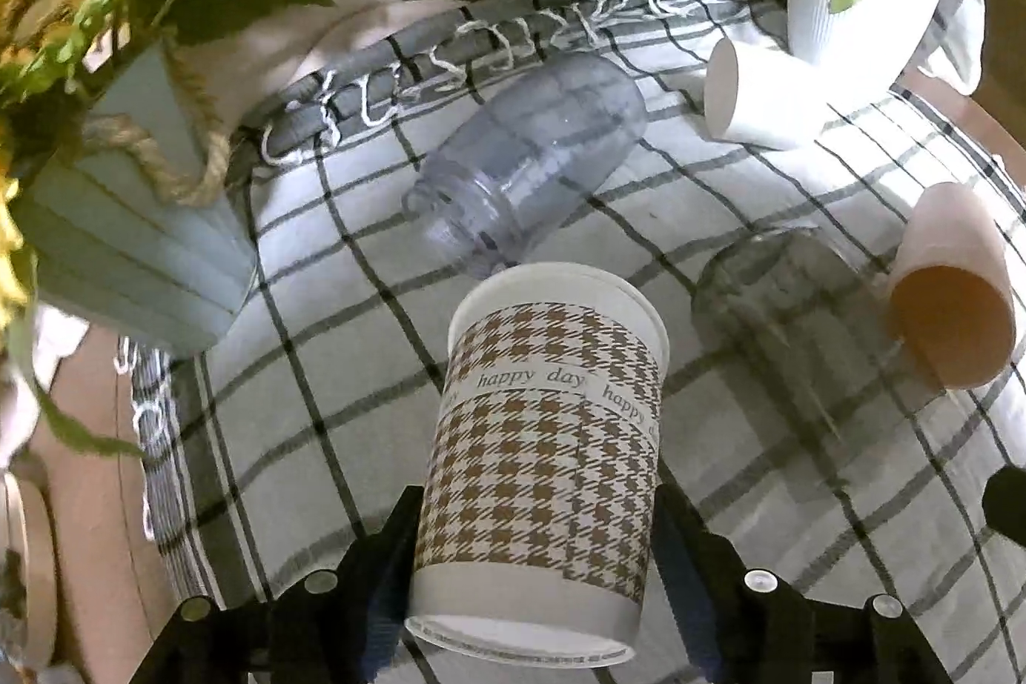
Is the brown houndstooth paper cup at column 545, row 462 more than 1 in in width?
A. Yes B. No

A.

Relative to the photo, should the checked cloth at column 323, row 395 be pushed down or up so it arrives at the white cup at column 760, row 91?
A. down B. up

B.

The brown houndstooth paper cup at column 545, row 462 needs to end up where the white cup at column 760, row 91 is; how far left/right, up/down and forward/back should it go by the camera's axes?
A. right by 5 in; up by 7 in; forward by 4 in B. left by 5 in; up by 7 in; forward by 4 in C. left by 5 in; down by 7 in; forward by 4 in D. right by 5 in; down by 7 in; forward by 4 in

A.

Measured against the white cup at column 760, row 91, does the checked cloth at column 323, row 395 sit left or right in the frame?
A. left B. right

A.

Destination is the brown houndstooth paper cup at column 545, row 462. Moving the checked cloth at column 323, row 395 there: closer to the camera or farther from the camera?
A. farther B. closer

B.

